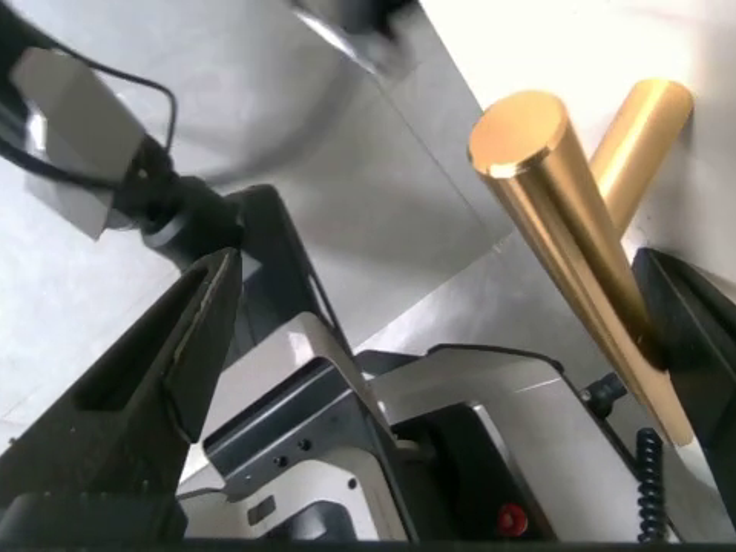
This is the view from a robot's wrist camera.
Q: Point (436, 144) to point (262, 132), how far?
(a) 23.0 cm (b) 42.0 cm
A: (a)
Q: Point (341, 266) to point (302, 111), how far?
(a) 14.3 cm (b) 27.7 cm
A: (b)
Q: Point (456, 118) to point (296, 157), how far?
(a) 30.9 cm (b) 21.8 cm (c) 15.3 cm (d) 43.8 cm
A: (b)
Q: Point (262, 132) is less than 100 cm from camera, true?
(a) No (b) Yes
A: (b)
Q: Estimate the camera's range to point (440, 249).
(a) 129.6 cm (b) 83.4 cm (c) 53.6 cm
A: (b)
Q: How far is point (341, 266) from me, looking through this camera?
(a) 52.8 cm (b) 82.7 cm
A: (b)
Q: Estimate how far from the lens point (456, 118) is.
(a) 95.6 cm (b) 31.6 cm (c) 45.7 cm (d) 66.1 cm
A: (d)
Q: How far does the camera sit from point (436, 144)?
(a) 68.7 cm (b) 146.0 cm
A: (a)
